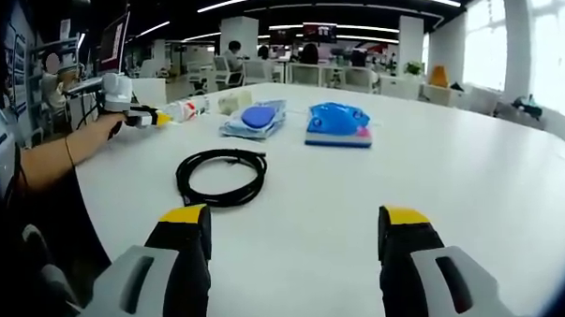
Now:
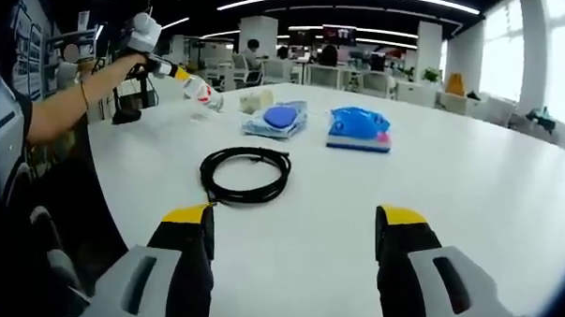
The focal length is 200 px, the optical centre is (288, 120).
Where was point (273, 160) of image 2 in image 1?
[249, 161]
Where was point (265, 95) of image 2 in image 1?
[243, 96]
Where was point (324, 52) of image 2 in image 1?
[305, 51]
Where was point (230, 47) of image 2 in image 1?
[212, 49]
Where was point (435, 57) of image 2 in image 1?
[417, 50]
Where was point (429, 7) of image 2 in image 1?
[410, 1]
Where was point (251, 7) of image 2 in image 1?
[231, 8]
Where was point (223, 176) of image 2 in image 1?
[199, 180]
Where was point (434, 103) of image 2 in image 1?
[417, 96]
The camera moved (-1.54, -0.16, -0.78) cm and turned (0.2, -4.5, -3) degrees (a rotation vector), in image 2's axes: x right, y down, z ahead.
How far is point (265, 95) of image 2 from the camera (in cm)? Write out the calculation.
Match in image 1: (243, 96)
Lens distortion: small
Corrected for the turn = (243, 96) rotated by (-0.2, 4.5, 3) degrees = (261, 95)
Disparity in x = 261 - 265 = -4 px, too small to triangulate
Depth ≈ 60.3 cm
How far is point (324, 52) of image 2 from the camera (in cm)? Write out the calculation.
Match in image 1: (305, 51)
Lens distortion: small
Corrected for the turn = (305, 51) rotated by (-0.2, 4.5, 3) degrees = (325, 52)
Disparity in x = 325 - 324 = 1 px, too small to triangulate
Depth ≈ 306.6 cm
